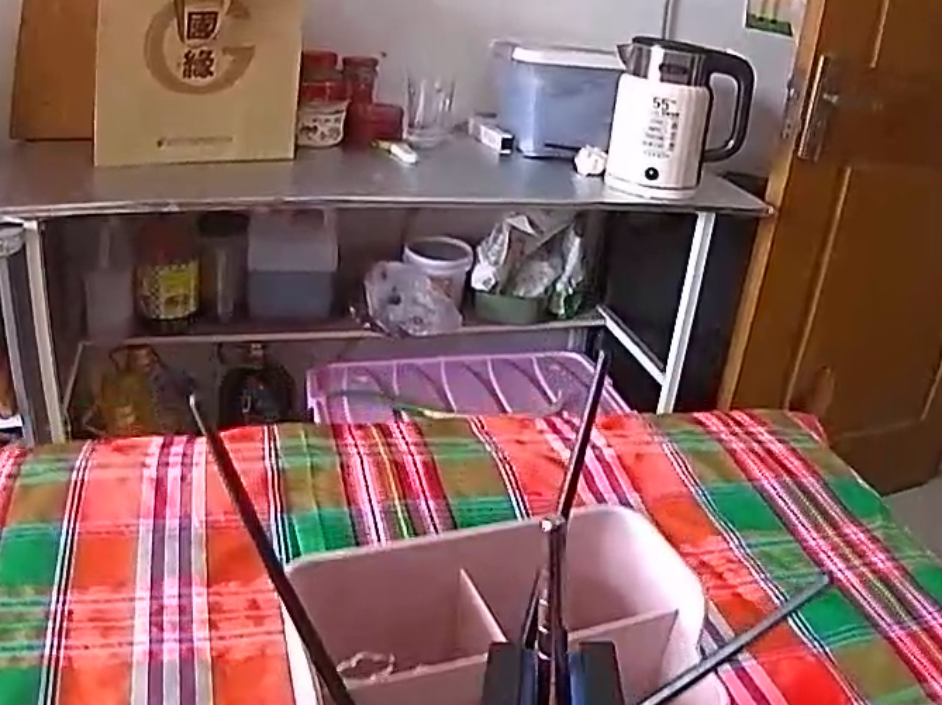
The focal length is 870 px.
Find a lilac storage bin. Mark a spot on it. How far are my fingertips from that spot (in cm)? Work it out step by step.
Where the fingertips would meet: pixel (555, 668), depth ≈ 13.1 cm
Lilac storage bin: pixel (548, 382), depth ≈ 154.7 cm
Forward = object depth - fingertip depth = 154.7 - 13.1 = 141.6 cm
Right of the fingertips ≈ -1.5 cm
Down from the fingertips ≈ -14.4 cm
Total distance = √(forward² + right² + down²) = √(141.6² + (-1.5)² + (-14.4)²) = 142.3 cm
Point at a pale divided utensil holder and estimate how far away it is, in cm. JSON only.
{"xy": [430, 604], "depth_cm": 32.9}
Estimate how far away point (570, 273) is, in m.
1.63
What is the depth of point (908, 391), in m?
1.86
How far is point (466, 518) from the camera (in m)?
0.56
